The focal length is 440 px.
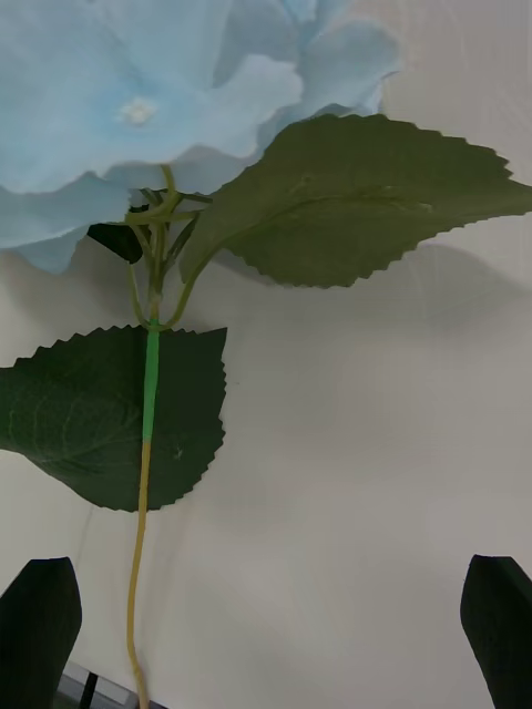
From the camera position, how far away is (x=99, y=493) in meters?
0.190

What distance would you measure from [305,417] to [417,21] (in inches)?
5.82

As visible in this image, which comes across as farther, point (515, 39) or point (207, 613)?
point (207, 613)

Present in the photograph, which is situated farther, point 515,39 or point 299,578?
point 299,578

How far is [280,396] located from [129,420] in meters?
0.060

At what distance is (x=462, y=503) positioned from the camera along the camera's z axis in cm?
16.8

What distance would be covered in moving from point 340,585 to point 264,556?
34mm

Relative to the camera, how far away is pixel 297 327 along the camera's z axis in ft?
0.561

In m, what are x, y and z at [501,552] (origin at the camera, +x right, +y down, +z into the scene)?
(0.094, 0.076, 0.168)

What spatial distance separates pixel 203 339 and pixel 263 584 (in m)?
0.109

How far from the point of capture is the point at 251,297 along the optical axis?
0.173 m

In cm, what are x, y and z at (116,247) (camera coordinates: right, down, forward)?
(-5.7, -4.3, 17.3)

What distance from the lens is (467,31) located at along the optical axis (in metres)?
0.148

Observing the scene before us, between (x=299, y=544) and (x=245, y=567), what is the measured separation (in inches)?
1.06

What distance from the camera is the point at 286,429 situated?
17.7 cm

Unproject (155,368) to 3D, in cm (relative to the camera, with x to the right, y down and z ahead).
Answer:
(-3.8, 0.4, 15.8)

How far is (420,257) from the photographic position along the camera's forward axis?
6.29 inches

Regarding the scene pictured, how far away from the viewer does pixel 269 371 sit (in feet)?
0.575

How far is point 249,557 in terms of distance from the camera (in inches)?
7.38

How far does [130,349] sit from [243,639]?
140 millimetres
